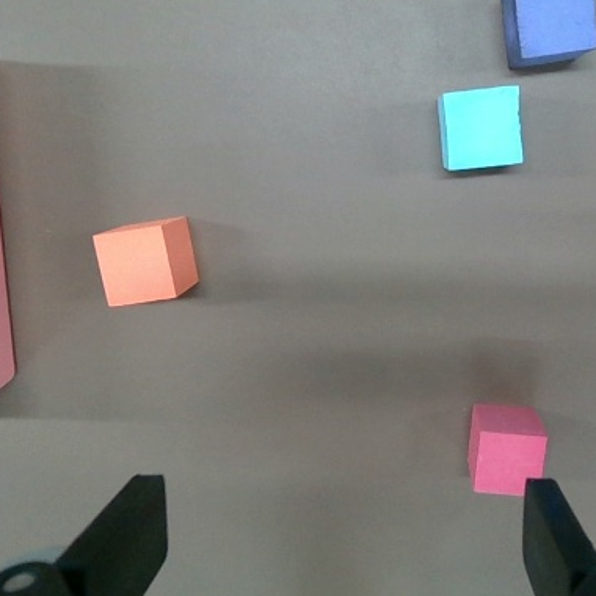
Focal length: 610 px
the blue block near (480, 118) L/R of the gripper:
right
Aim at the blue block near (480, 118) image vertical direction:
up
the blue block near (480, 118) offset from the jaw tips along pointing direction (centimeters):
32.1
